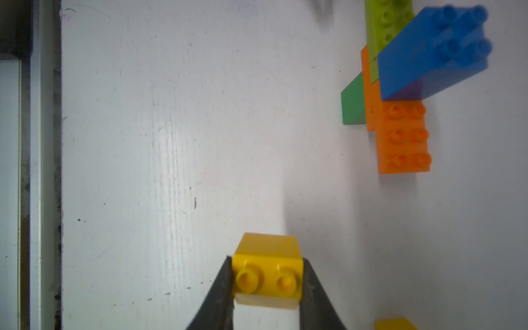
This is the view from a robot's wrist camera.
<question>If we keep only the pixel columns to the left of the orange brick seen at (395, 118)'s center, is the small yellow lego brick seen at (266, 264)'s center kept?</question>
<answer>Yes</answer>
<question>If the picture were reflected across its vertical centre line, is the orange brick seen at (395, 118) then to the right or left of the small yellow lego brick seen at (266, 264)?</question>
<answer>Left</answer>
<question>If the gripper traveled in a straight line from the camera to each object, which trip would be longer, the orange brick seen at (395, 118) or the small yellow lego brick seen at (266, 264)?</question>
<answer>The orange brick</answer>
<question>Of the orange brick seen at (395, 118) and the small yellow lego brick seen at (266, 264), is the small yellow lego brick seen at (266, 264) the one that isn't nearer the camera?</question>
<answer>No</answer>
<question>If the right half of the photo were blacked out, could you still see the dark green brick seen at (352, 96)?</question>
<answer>No</answer>
